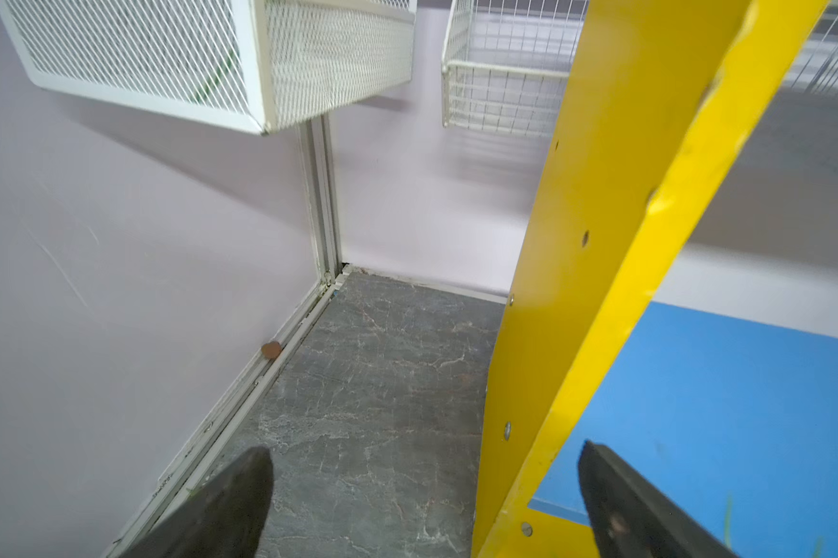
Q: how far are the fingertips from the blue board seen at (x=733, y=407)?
25.6 cm
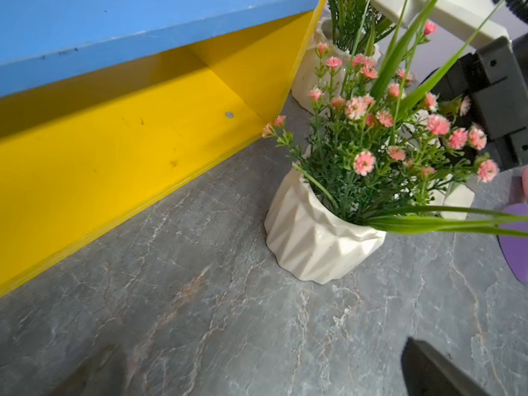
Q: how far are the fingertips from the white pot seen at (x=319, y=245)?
12.3 cm
